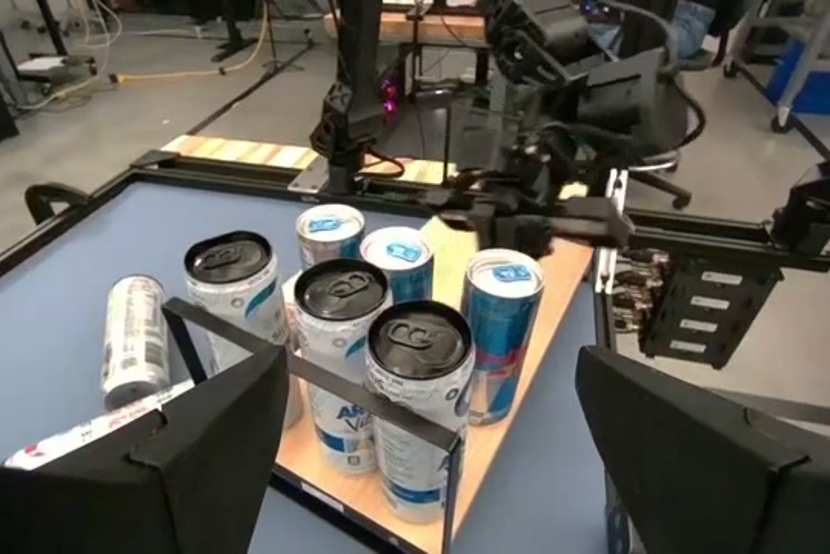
**Question:** Turning the photo 90 degrees so its left edge becomes the bottom, would the silver can at 332,222 be below or above the gripper?
**Answer:** below

**Question:** Looking through the wrist camera, on which side of the gripper would you not find the silver can at 332,222: left or right?
**Answer:** right

